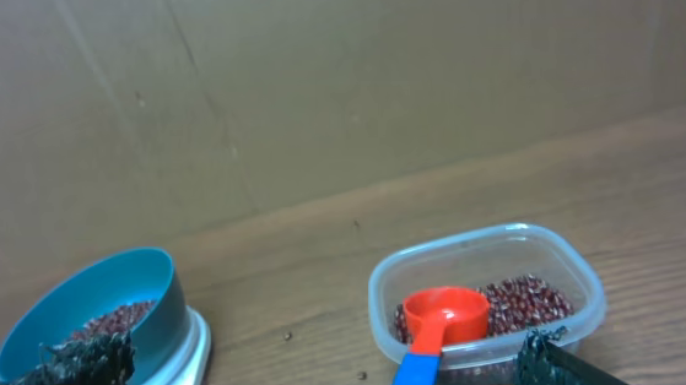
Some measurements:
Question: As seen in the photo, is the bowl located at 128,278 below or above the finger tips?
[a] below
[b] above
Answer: [b]

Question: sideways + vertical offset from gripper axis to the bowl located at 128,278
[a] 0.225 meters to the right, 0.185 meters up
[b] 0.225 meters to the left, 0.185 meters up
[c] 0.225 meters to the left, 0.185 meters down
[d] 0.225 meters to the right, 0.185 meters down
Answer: [c]

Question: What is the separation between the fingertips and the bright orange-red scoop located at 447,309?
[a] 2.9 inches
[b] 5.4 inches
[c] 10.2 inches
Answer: [c]

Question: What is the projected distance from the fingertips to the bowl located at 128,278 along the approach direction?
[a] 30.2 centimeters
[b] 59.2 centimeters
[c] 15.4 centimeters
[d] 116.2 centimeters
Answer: [a]

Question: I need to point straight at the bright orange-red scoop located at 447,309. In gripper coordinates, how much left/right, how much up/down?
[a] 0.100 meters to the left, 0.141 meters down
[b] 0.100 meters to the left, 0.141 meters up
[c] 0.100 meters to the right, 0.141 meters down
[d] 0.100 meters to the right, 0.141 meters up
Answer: [c]

